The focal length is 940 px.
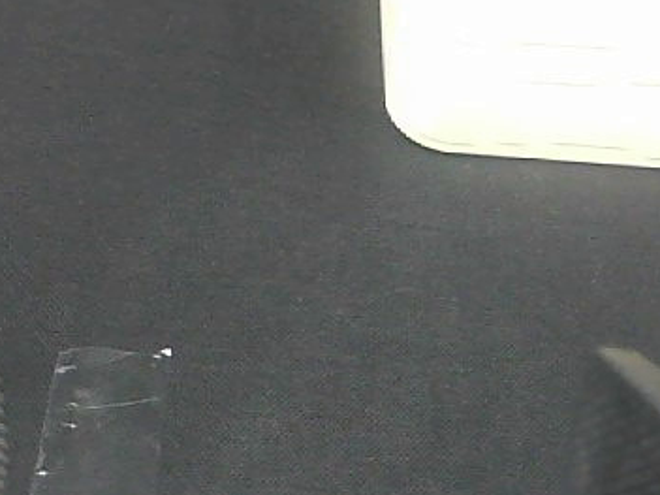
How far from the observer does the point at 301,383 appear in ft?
1.287

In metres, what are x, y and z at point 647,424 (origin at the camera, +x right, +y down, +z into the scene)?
(0.034, 0.019, 0.104)

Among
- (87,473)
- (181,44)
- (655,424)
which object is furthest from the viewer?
(181,44)

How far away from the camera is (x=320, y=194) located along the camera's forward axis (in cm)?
44.9

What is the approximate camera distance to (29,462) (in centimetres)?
36.0

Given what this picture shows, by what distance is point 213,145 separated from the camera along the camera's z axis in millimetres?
459

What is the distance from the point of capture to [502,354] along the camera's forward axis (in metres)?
0.411

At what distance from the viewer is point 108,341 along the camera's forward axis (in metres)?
0.392

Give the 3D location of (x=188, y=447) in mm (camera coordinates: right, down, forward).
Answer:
(-55, 77, 372)

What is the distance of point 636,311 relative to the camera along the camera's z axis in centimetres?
43.1

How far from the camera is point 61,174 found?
43.8 cm

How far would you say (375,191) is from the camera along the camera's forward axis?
45.4 cm

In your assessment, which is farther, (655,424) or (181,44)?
(181,44)

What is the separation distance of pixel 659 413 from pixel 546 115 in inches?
14.21

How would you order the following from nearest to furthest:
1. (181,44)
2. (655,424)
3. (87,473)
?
(655,424)
(87,473)
(181,44)

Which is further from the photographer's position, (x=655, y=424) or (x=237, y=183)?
(x=237, y=183)

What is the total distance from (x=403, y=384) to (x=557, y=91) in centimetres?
15.3

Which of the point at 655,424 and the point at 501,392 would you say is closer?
the point at 655,424

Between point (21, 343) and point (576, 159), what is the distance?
0.278 meters

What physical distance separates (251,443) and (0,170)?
6.98 inches

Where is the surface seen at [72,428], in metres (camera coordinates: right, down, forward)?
(-0.100, 0.070, 0.370)

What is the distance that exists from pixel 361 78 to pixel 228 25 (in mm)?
81

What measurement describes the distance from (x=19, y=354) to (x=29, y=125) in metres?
0.126
